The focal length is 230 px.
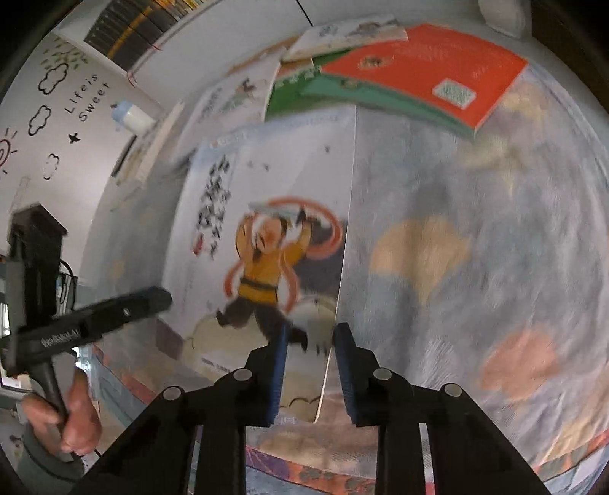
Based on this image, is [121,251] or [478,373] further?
[121,251]

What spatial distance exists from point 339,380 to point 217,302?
0.103 metres

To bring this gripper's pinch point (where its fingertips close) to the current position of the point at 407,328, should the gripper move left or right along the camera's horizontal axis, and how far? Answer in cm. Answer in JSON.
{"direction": "right", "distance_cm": 5.0}

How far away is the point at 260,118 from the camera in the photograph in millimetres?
199

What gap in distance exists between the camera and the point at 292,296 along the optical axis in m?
0.141

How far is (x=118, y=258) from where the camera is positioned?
0.278 metres

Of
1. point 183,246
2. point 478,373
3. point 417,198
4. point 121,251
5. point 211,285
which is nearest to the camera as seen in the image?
point 478,373

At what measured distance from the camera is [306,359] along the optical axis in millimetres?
129

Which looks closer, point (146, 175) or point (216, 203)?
point (216, 203)

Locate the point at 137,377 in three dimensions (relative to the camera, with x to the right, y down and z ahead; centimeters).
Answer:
(-19.4, 12.4, 19.6)

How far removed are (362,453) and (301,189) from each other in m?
0.173

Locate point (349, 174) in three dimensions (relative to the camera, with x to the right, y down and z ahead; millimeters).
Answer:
(28, -62, 145)

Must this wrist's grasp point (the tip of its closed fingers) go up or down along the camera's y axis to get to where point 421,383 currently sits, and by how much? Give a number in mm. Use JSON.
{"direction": "down", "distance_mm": 22}

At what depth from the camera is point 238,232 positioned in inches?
6.77

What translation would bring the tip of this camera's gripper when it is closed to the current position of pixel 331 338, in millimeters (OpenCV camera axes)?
(12, 1, -5)

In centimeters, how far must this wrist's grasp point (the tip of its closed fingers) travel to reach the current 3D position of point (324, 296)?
2.3

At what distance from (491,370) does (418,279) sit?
0.066m

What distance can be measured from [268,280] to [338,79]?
196 millimetres

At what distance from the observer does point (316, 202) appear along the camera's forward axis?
150 mm

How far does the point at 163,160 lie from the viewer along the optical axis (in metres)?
0.284

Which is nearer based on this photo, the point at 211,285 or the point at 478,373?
the point at 478,373

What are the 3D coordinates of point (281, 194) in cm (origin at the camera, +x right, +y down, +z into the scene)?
(-1.9, -5.4, 16.4)

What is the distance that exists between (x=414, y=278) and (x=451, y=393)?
0.213ft

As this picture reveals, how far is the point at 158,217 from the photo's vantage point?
0.786 feet

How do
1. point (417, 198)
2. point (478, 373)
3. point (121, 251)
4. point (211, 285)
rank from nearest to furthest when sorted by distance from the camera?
point (478, 373) → point (417, 198) → point (211, 285) → point (121, 251)

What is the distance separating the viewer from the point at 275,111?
0.194 m

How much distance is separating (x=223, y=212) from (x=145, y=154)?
28.2cm
